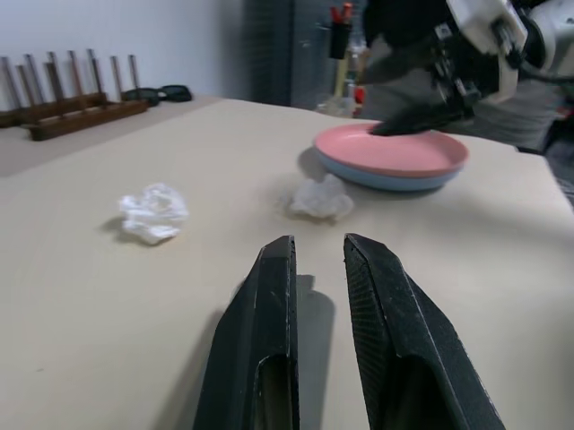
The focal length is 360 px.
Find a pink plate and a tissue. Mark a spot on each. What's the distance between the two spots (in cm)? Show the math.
Pink plate: pixel (427, 154), depth ≈ 50.7 cm
Tissue: pixel (156, 214), depth ≈ 31.3 cm
Gap across the image ≈ 32.8 cm
Depth gap = 50.7 - 31.3 = 19.4 cm
Straight-line distance = sqrt(gap across the image^2 + depth gap^2) = sqrt(32.8^2 + 19.4^2) = 38.1 cm
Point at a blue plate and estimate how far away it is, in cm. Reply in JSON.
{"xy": [365, 178], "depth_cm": 40.1}
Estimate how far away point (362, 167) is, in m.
0.394
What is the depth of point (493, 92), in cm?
26.2
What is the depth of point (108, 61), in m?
0.716
